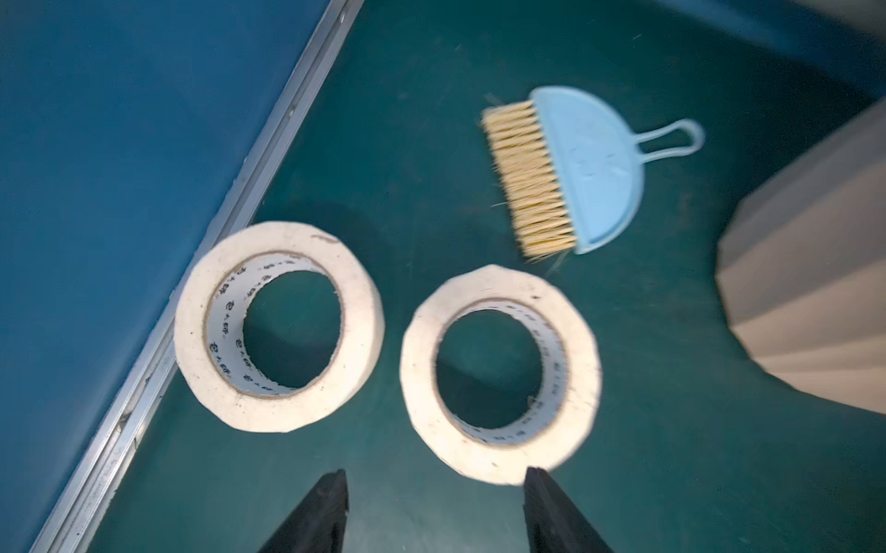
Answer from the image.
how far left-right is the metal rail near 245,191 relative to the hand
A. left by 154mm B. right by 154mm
A
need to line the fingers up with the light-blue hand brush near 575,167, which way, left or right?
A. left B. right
B
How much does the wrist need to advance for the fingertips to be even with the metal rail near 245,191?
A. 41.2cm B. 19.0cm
B
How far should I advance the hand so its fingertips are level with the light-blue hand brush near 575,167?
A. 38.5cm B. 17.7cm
B
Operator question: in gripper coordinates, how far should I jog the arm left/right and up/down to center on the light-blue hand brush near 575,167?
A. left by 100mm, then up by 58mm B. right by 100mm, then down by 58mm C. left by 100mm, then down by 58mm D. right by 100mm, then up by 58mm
D
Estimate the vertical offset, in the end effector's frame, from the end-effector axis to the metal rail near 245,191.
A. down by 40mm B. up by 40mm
B
